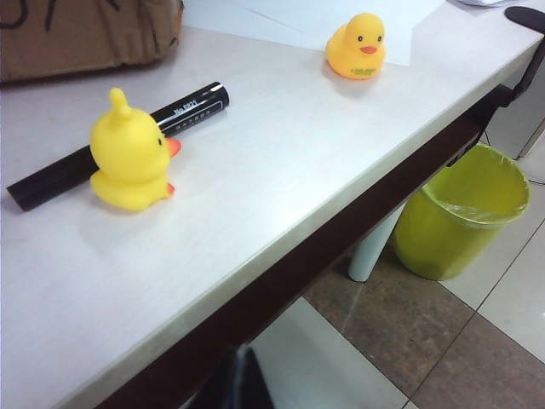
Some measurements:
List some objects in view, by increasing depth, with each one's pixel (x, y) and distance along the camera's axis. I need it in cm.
- yellow rubber duck: [132, 156]; 17.9 cm
- black marker: [77, 168]; 20.8 cm
- yellow rubber duck: [356, 50]; 27.8 cm
- white paper sheet: [307, 24]; 35.0 cm
- yellow trash bin: [443, 227]; 79.3 cm

